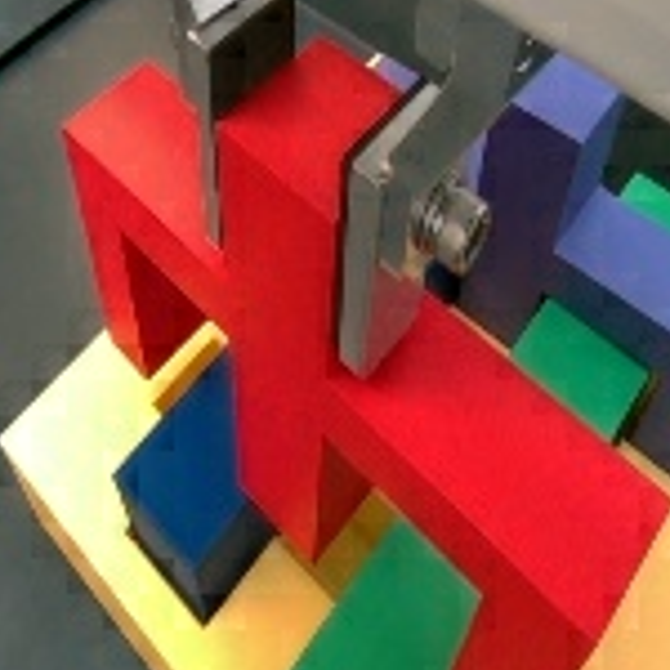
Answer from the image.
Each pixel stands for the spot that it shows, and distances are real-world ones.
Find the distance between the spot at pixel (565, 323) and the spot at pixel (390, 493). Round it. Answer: 12 cm.
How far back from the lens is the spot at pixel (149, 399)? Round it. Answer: 26 cm.
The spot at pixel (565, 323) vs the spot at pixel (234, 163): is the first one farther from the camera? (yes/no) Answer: Yes.
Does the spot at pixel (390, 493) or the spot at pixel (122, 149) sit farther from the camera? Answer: The spot at pixel (122, 149).
